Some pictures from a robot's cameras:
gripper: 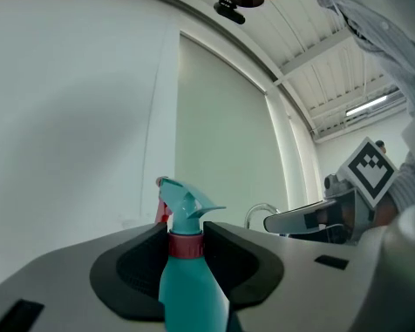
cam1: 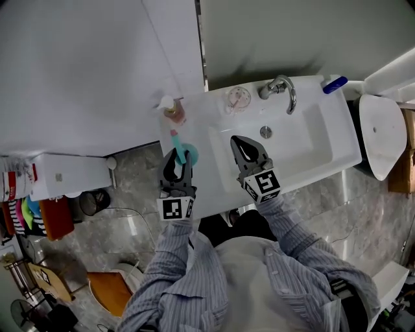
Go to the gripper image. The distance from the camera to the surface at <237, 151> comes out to 36.8 inches.
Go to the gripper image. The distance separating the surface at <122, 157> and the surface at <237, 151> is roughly 30.7 inches.
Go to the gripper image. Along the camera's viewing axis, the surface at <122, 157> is 11.4 inches out.
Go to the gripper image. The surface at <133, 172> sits 11.8 inches from the camera.
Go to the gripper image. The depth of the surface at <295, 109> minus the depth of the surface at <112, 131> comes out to 81.2 inches.
